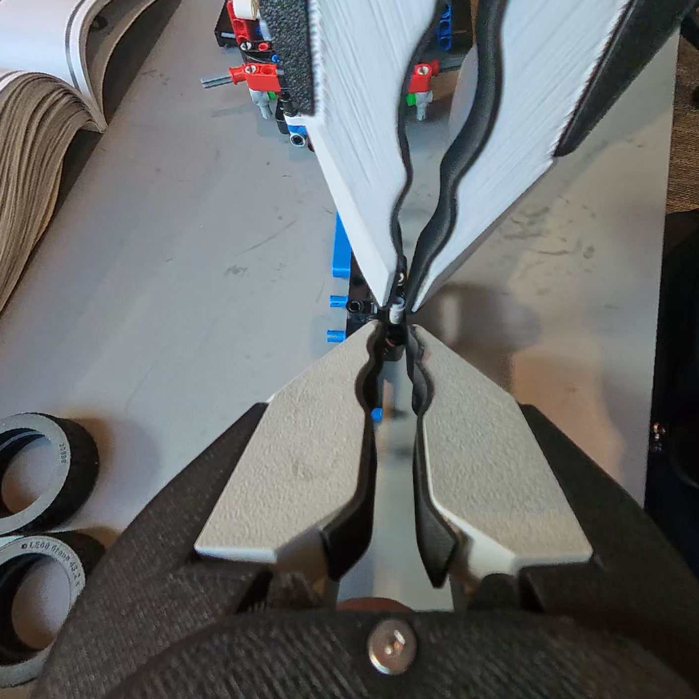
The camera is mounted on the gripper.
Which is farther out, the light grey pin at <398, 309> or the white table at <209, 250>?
The white table
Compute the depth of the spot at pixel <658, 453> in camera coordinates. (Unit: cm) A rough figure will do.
Roughly 17 cm
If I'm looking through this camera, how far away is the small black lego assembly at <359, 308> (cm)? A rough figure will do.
Roughly 16 cm
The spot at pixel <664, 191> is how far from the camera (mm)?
Roughly 178 mm
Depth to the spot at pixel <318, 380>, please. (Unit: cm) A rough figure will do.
Roughly 10 cm
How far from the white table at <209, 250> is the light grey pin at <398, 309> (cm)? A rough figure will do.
Roughly 10 cm
